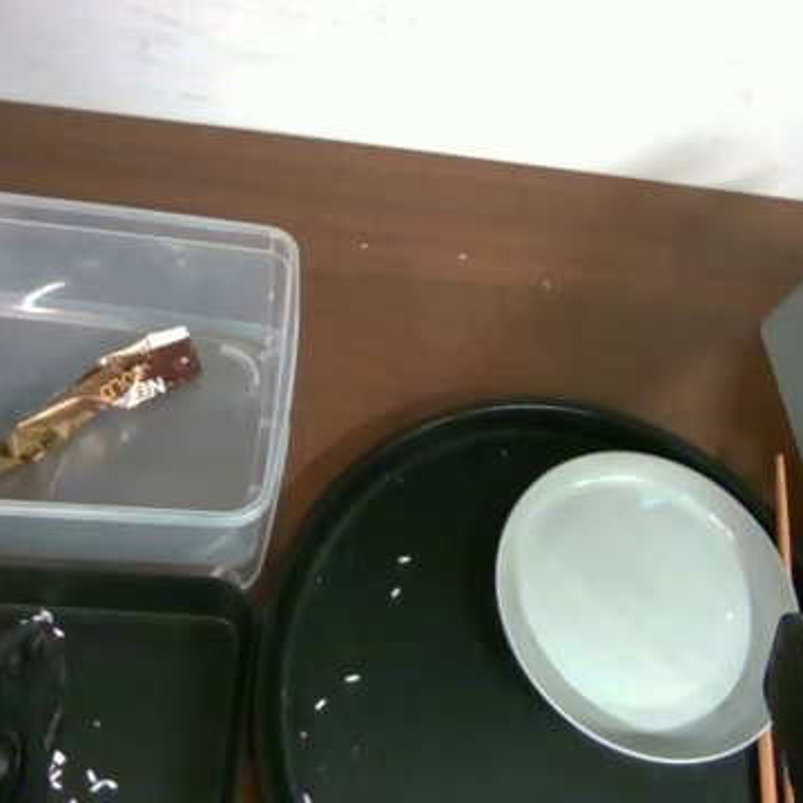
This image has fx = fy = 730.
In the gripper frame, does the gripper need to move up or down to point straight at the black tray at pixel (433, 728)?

down

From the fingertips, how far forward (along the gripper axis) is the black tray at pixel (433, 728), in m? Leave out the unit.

0.202

